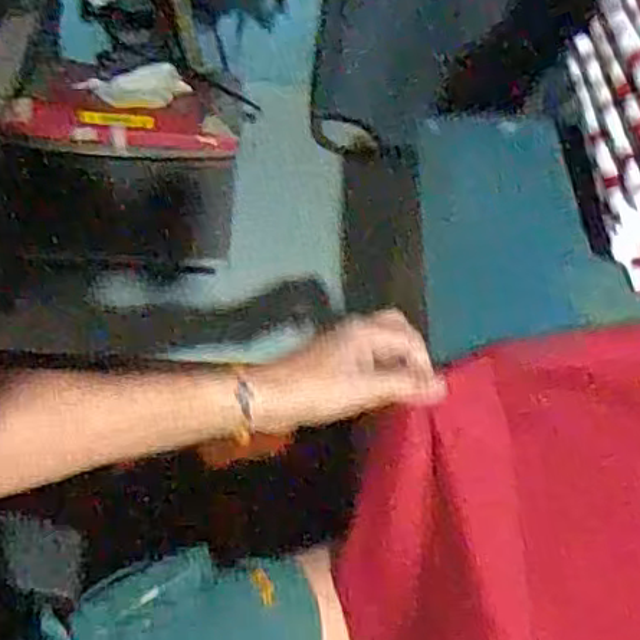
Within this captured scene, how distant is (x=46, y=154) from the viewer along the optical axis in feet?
4.194

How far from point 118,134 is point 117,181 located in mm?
118

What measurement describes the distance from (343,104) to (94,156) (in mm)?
609

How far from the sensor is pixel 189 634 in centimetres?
64.7

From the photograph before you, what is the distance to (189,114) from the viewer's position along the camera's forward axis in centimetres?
129.2

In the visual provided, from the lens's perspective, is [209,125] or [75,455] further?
[209,125]

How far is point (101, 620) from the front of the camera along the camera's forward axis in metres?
0.632

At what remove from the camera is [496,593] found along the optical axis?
0.631 m

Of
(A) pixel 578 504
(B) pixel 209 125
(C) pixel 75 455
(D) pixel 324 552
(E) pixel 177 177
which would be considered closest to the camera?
(C) pixel 75 455

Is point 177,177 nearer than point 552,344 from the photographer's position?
No

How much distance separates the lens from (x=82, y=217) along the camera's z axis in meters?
1.341

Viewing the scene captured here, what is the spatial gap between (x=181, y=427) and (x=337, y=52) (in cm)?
121.1

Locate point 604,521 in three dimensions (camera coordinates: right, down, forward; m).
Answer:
(0.208, 0.147, 0.621)

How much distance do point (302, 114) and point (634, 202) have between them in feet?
3.850

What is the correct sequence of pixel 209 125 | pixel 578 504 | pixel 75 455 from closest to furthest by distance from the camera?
1. pixel 75 455
2. pixel 578 504
3. pixel 209 125

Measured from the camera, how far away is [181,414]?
555mm

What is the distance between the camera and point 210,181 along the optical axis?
4.648 feet

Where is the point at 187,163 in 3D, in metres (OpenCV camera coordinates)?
(-0.225, -0.267, 1.388)

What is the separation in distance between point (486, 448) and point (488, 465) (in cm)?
1.3

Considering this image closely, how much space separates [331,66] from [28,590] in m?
1.277

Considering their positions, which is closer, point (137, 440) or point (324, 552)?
point (137, 440)

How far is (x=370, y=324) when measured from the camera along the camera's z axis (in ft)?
2.005

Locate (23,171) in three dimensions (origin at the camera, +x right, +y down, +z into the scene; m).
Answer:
(-0.470, -0.235, 1.285)
